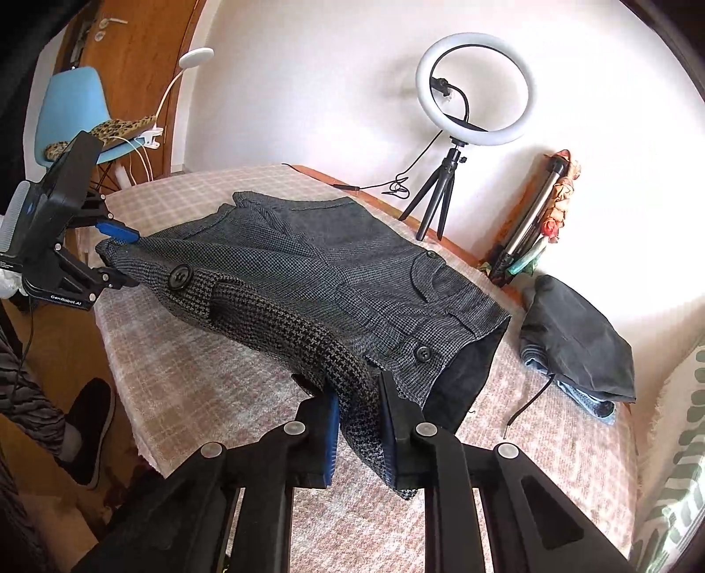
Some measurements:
Find a tripod. Give the pixel, then the depth in inches.

(476, 88), 15.9 inches

For this image, determine the depth of point (421, 158). Give it in inches.

Approximately 22.3 inches.

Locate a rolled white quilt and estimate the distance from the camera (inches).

This photo doesn't show any rolled white quilt.

Estimate depth: point (169, 446). Give it in inches.

Depth: 5.6 inches.

